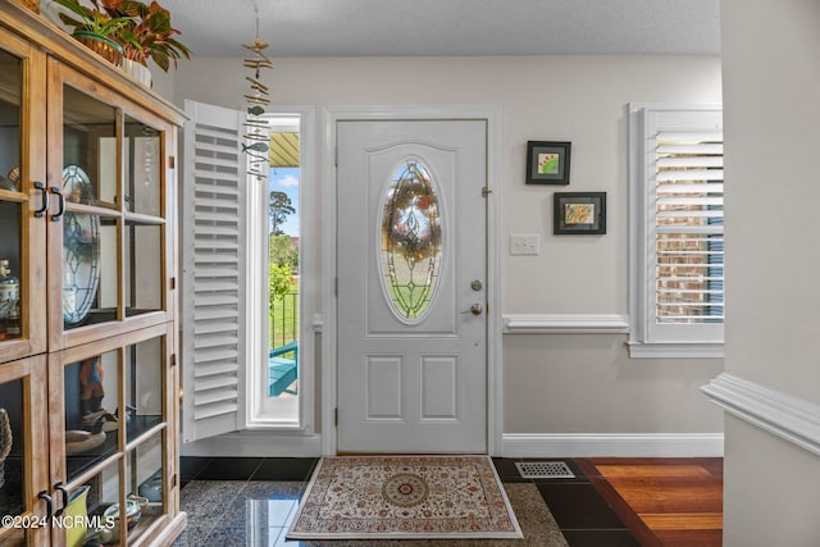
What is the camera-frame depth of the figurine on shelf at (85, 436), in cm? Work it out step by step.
Edges: (65, 449), (105, 431)
Real span across the view ~ 14.2 cm
Span in the image = sqrt((105 - 65)**2 + (449 - 431)**2) = 44 px
Focal length ~ 450 px
Depth = focal length * real span / span in the image = 450 * 14.2 / 44 = 145.2 cm
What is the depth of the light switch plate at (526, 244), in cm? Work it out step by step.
Edges: (509, 244), (539, 244)
Real span across the view ~ 19.0 cm
Span in the image = 539 - 509 = 30 px
Depth = focal length * real span / span in the image = 450 * 19.0 / 30 = 285.0 cm
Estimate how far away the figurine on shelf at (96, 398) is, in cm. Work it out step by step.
Edges: (85, 359), (105, 431)
Real span across the view ~ 24.6 cm
Span in the image = sqrt((105 - 85)**2 + (431 - 359)**2) = 75 px
Depth = focal length * real span / span in the image = 450 * 24.6 / 75 = 147.6 cm
